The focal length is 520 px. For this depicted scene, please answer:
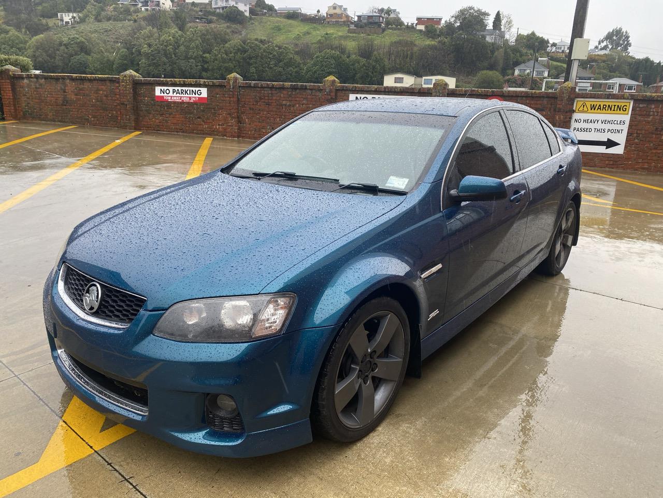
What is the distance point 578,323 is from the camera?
3941mm

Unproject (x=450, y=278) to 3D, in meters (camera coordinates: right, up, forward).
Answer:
(0.66, -0.17, 2.89)

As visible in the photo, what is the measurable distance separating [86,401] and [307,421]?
39.4 inches

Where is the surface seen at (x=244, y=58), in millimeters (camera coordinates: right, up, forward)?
(-10644, 23354, 63750)

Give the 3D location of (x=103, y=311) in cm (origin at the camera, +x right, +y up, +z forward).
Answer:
(-97, -26, 220)

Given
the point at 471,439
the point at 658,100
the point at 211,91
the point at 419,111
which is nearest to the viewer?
the point at 471,439

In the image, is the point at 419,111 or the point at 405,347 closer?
the point at 405,347

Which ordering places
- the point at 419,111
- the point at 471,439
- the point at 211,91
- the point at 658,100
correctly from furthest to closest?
the point at 211,91, the point at 658,100, the point at 419,111, the point at 471,439

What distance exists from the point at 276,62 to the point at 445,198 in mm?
64941

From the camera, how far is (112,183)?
8.33 m

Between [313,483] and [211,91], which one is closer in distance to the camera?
[313,483]

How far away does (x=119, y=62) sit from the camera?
67.2 m

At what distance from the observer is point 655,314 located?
4.11 meters

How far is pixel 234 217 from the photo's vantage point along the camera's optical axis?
261cm

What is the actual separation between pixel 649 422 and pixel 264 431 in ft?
6.77

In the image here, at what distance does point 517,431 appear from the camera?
263 cm

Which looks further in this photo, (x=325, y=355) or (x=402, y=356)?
(x=402, y=356)

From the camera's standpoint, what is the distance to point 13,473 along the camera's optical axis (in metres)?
2.26

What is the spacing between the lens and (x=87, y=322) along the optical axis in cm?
222

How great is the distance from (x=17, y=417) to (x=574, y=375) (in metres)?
3.14

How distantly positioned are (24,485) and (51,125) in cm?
1844

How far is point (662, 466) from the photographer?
2.41 m

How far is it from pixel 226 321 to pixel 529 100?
13137 mm
